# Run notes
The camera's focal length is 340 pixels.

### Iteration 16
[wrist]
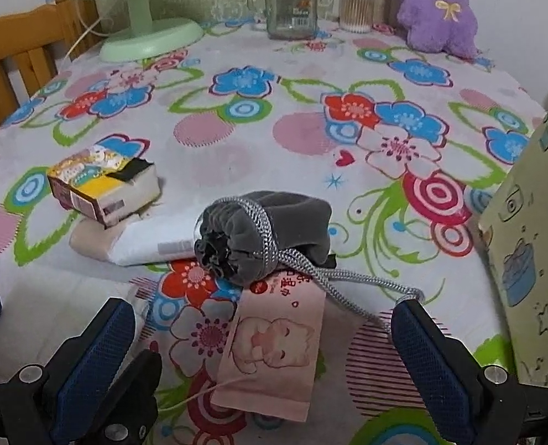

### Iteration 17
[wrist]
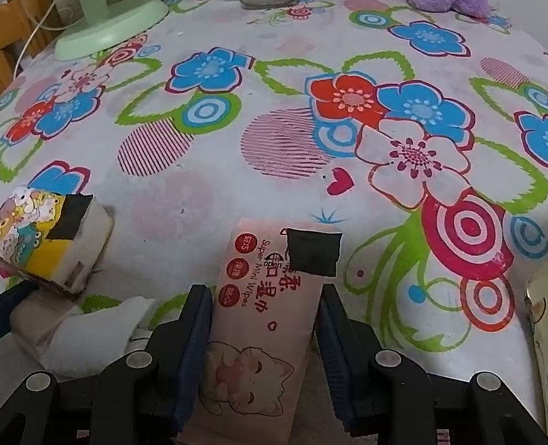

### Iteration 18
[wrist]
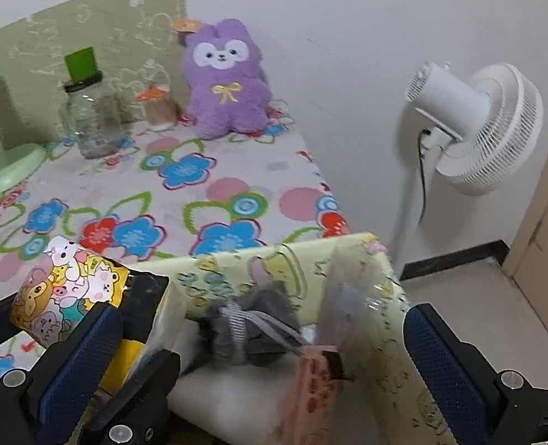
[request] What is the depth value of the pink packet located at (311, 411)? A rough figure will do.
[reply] 16cm.
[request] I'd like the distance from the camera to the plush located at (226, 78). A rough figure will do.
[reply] 51cm.
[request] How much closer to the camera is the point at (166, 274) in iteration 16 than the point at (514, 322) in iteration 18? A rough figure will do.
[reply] 80cm.
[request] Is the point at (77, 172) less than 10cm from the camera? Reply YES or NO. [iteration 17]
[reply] NO.
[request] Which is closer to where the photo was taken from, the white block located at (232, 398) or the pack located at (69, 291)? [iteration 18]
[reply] The pack.
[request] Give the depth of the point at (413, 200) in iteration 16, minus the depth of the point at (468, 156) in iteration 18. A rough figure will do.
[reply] -35cm.
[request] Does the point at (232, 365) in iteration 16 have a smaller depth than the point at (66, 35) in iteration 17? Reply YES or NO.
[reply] YES.
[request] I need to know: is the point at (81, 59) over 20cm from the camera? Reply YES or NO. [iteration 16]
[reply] YES.
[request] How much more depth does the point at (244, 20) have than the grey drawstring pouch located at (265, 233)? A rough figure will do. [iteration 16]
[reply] 40cm.
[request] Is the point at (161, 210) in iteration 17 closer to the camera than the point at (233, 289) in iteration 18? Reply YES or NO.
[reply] YES.
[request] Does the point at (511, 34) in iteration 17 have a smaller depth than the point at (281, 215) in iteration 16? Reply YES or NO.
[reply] NO.
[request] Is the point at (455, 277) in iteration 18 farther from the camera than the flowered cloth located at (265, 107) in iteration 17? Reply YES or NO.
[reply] YES.
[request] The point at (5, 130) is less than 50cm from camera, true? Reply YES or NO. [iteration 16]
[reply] YES.
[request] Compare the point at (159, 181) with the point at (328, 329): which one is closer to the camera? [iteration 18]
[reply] The point at (328, 329).
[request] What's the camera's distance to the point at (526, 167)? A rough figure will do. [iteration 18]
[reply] 89cm.
